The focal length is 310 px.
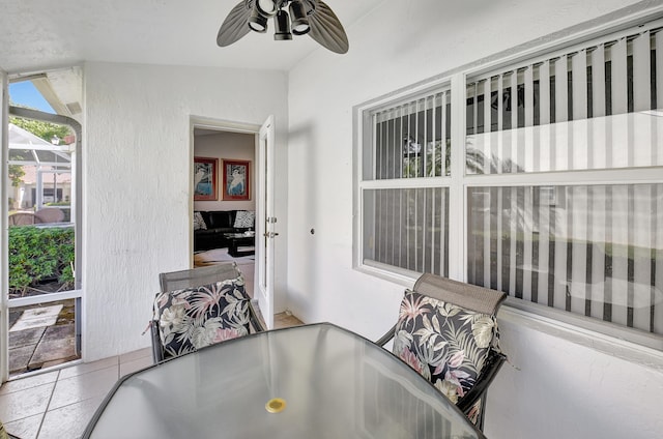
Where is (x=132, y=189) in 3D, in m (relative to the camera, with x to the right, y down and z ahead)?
(-1.74, -0.26, 2.71)

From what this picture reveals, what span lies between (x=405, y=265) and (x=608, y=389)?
4.09ft

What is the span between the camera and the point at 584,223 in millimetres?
1405

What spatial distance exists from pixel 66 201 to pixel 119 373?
1.47 m

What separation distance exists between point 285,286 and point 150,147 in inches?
77.9

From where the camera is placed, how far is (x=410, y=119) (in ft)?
7.39

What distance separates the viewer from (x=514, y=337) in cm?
157

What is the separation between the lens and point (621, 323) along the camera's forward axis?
1.32 metres

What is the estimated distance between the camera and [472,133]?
1.82 m

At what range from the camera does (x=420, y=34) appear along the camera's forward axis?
2035mm

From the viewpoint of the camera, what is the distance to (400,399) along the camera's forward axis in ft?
3.77

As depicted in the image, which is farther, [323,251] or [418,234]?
[323,251]

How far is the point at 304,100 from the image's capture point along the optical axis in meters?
3.26

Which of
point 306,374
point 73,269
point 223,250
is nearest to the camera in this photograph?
point 306,374

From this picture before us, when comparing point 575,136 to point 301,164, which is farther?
point 301,164

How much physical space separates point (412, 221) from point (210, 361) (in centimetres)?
154

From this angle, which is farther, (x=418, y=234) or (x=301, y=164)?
(x=301, y=164)

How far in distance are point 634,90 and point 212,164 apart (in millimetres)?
7237

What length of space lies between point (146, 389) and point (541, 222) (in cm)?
190

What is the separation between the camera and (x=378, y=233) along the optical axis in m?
2.56

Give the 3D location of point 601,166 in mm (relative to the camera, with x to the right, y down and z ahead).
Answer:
(1163, -230, 1337)

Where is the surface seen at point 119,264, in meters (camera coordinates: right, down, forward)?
(-1.83, 0.39, 2.69)

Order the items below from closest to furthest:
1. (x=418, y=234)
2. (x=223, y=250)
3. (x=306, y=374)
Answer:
(x=306, y=374) → (x=418, y=234) → (x=223, y=250)
